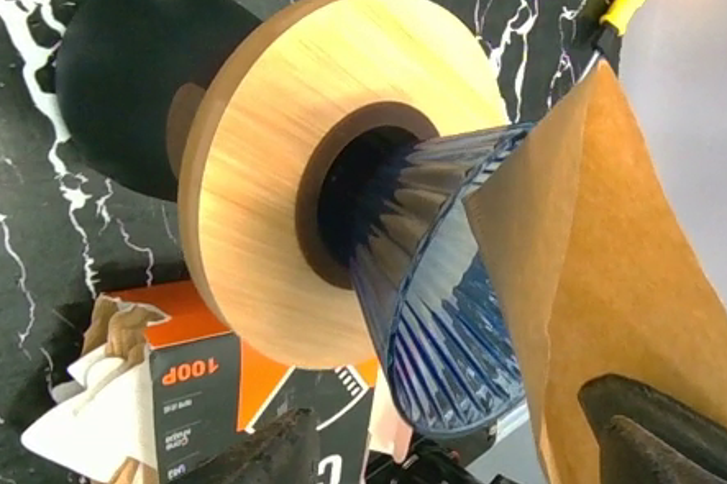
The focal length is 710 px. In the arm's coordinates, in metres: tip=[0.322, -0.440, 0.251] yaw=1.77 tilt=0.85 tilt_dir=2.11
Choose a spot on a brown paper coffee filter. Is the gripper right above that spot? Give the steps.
Brown paper coffee filter: at (608, 296)
Going straight down, the gripper lands at: (229, 276)
Gap right in the image ~ 0.028 m
Gap up in the image ~ 0.025 m (as if seen from straight overhead; perspective puts the point's pixel below the landing spot)
Image right, in the arm's axes = (cos(yaw), sin(yaw)) = (cos(1.77), sin(1.77)) = (-0.198, 0.980)
Image up, in the arm's axes = (-sin(yaw), cos(yaw)) = (-0.980, -0.198)
Move = gap right * image right + gap up * image up = 0.028 * (-0.198, 0.980) + 0.025 * (-0.980, -0.198) = (-0.030, 0.022) m
Goal = tip + move = (0.322, -0.440) + (-0.030, 0.022) = (0.292, -0.418) m
Length of the move = sqrt((-0.030)**2 + 0.022**2) = 0.037 m
Lined up (within 0.02 m)? 0.037 >= 0.02, so no
